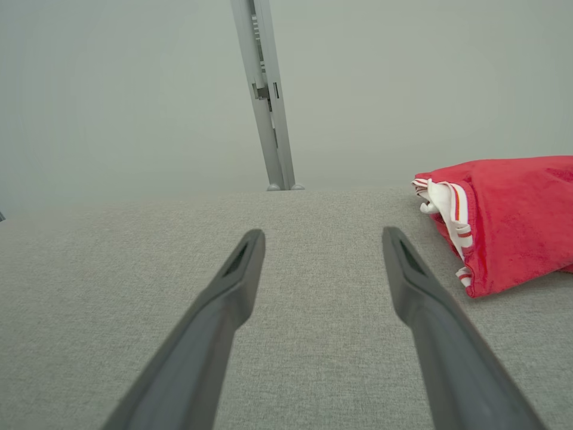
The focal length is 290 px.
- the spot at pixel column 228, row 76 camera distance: 710 mm
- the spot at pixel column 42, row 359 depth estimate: 271 mm
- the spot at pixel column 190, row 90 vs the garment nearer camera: the garment
